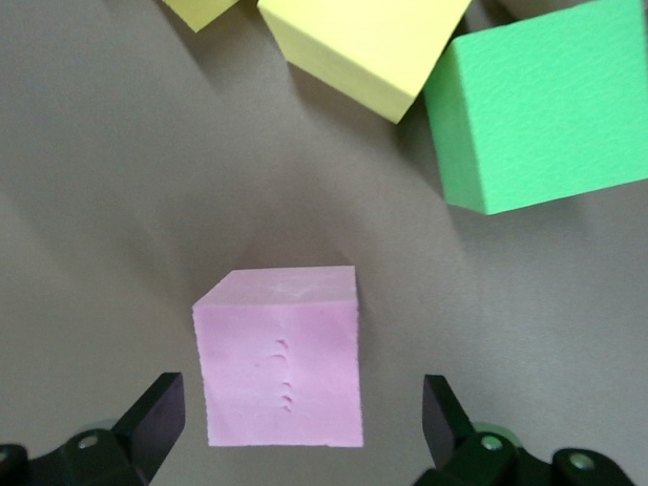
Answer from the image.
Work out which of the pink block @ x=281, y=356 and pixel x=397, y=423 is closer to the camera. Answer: the pink block @ x=281, y=356
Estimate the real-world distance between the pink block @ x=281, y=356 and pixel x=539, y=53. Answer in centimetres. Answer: 13.9 centimetres
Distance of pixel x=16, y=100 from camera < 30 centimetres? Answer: yes
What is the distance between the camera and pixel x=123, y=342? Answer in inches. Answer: 8.8 inches
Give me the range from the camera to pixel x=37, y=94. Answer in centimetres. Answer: 20.4 centimetres
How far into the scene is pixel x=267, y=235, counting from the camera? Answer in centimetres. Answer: 20.9 centimetres
